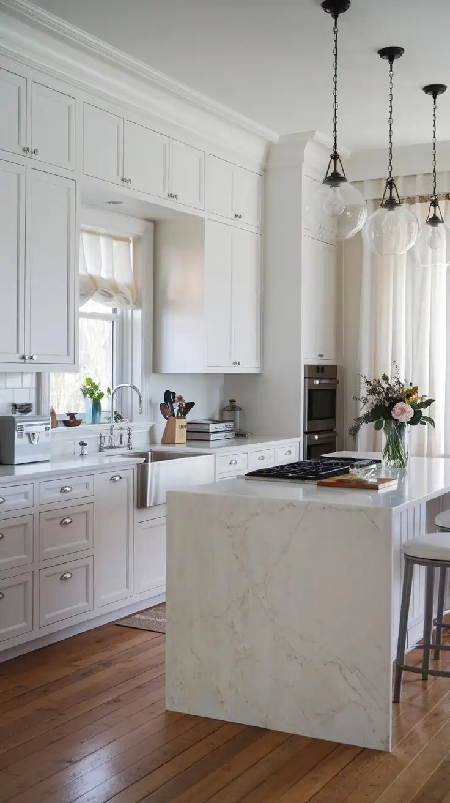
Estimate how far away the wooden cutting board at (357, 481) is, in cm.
327.1
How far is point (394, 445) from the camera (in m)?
4.059
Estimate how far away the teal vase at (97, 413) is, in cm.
501.6
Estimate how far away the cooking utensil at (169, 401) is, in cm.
550.4
